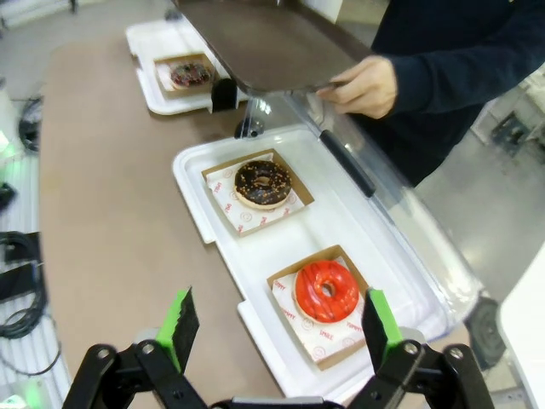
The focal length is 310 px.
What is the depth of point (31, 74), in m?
1.722
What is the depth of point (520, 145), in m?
2.551
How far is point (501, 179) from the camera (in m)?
2.338
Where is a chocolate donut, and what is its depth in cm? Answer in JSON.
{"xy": [261, 181], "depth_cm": 49.7}
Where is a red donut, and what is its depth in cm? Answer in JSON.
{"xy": [320, 276], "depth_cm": 41.2}
